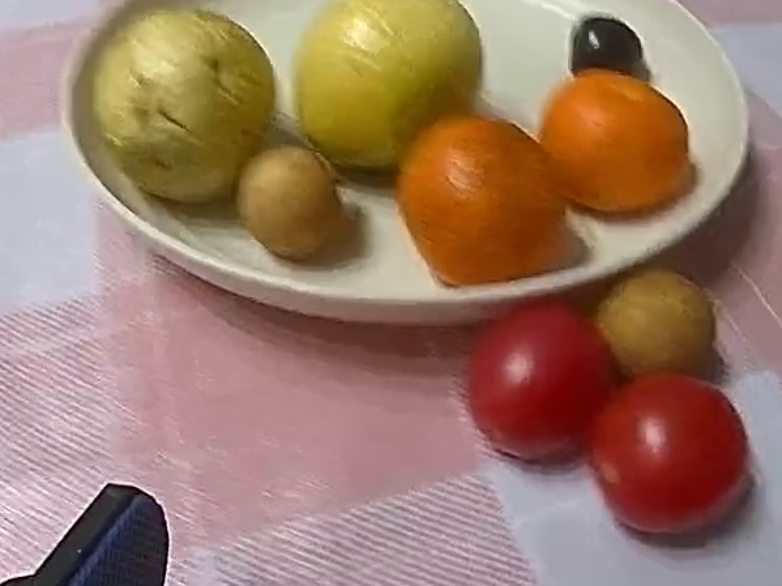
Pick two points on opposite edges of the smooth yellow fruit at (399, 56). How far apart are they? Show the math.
Physical size ≈ 5.0 cm
Edges: (303, 131), (462, 8)
Apparent size = √((462 − 303)² + (131 − 8)²) = 201 px
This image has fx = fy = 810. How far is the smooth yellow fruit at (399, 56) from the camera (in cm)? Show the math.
Depth = focal length × physical size ÷ apparent size = 810 × 5.0 ÷ 201 = 20.1 cm
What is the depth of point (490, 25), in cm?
27.6
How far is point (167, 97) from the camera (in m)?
0.172
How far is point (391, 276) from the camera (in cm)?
19.1
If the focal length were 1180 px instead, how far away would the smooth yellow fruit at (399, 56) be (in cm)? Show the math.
Depth = focal length × physical size ÷ apparent size = 1180 × 5.0 ÷ 201 = 29.4 cm
